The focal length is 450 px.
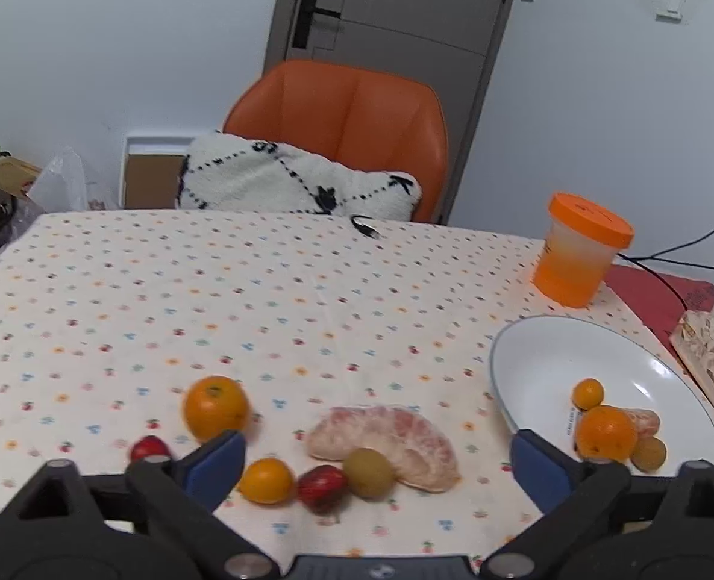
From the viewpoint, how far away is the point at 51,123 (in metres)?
1.319

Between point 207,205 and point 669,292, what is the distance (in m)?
0.816

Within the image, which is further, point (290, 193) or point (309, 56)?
point (309, 56)

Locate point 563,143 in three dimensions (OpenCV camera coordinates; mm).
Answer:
(641, -478, 1262)

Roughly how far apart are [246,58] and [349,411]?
60.48 inches

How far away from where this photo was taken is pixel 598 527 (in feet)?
0.222

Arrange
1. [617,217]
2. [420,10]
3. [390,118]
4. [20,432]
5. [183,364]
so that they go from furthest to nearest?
[420,10], [390,118], [617,217], [183,364], [20,432]

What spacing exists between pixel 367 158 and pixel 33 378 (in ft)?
2.639

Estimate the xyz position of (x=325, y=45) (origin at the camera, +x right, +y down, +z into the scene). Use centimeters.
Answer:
(-12.3, -89.2, 145.9)

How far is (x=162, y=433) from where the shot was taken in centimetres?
23.1

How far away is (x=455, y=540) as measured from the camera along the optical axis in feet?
0.677

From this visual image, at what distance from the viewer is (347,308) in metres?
0.376

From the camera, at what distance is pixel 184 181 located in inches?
32.24

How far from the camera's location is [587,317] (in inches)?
17.76

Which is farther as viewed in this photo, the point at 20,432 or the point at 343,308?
the point at 343,308

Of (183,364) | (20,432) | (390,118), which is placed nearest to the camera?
(20,432)

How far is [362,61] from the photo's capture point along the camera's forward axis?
152.0 centimetres

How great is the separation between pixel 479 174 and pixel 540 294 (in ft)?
4.505

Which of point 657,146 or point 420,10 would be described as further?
point 420,10

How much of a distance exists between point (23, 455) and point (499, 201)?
1635mm

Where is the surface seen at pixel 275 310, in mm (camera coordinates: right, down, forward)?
(-65, 16, 354)

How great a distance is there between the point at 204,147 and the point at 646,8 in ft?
3.923

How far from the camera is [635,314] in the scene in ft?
1.614
